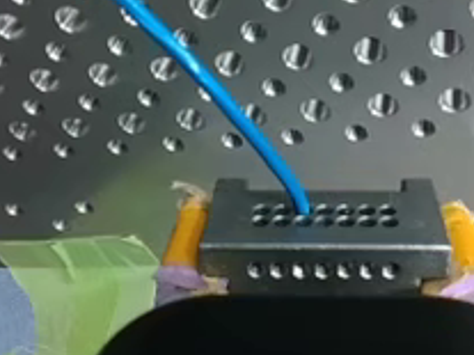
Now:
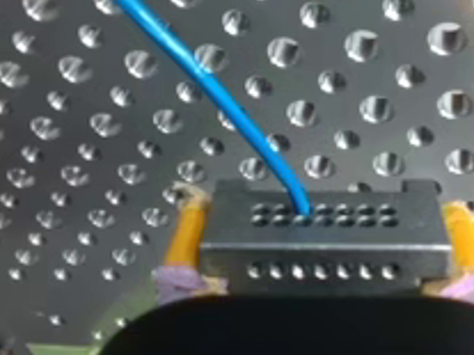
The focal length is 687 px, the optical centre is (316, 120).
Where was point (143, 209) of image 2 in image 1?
[90, 67]
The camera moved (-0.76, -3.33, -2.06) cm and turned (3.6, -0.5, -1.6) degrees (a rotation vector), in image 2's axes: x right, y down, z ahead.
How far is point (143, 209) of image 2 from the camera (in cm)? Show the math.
In image 1: (90, 67)
Lens distortion: small
Corrected for the turn = (90, 67) rotated by (-3.6, 0.5, 1.6) degrees = (98, 104)
Disparity in y = 104 − 209 = -105 px
Pixels from centre = 104 − 120 = -16 px
Depth = (focal length × move down − pixels from centre × move ahead) ÷ disparity = (687 × (-3.33) − (-16) × (-2.06)) ÷ (-105) = (-2287.71 − 32.96) ÷ (-105) = -2320.67 ÷ (-105) = 22.1 cm
